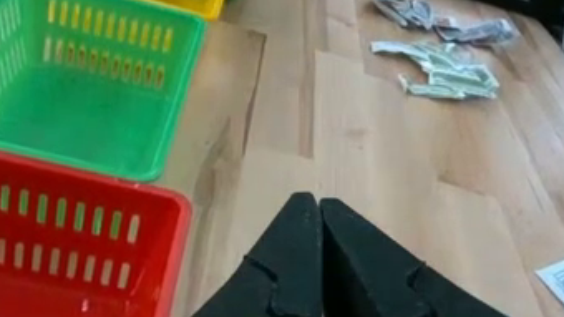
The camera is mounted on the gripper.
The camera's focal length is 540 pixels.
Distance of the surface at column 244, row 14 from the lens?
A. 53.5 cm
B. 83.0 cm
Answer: A
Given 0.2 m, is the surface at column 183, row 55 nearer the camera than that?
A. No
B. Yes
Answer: A
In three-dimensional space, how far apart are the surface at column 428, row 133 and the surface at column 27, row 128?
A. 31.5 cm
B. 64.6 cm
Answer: A
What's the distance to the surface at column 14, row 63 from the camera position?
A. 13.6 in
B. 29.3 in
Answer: A
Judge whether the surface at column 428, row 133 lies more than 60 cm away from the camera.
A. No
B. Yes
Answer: A
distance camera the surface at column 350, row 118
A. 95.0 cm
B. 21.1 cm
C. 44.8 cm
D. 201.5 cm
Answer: C
